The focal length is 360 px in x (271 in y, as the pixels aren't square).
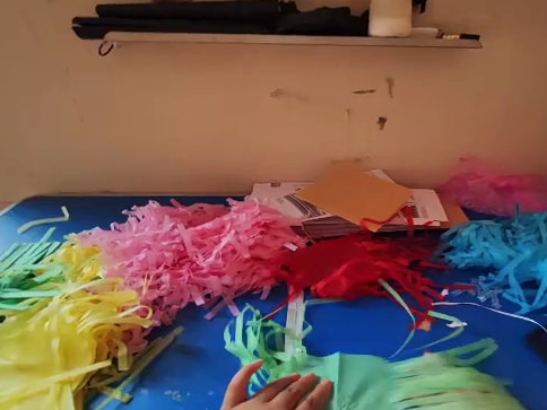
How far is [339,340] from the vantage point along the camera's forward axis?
435 millimetres

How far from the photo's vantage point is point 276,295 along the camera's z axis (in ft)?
1.78

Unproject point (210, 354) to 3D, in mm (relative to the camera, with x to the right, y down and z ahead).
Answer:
(-74, 250, 463)

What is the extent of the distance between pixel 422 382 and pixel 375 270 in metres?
0.21

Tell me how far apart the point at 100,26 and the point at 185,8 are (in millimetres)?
120

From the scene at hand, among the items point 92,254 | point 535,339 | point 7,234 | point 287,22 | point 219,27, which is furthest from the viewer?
point 7,234

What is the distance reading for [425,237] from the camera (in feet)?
2.01

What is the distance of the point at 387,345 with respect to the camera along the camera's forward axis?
411 mm

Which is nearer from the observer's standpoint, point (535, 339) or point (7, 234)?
point (535, 339)

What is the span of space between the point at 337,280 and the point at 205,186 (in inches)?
16.41

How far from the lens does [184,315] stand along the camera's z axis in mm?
527

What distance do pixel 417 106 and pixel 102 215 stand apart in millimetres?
684

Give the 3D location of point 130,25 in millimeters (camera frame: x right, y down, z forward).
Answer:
(-194, -337, 564)

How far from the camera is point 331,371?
1.280 ft

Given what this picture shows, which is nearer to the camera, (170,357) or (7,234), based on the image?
(170,357)

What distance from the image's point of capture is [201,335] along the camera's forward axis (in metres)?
0.49

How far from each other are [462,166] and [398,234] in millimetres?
267

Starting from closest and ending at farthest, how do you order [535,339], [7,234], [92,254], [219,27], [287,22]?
[535,339] → [287,22] → [219,27] → [92,254] → [7,234]

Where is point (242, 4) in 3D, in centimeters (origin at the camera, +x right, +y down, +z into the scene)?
(-3.9, -38.5, 54.8)

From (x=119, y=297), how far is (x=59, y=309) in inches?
2.44

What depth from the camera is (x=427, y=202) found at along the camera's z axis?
0.67 m

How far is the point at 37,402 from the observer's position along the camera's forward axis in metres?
0.41
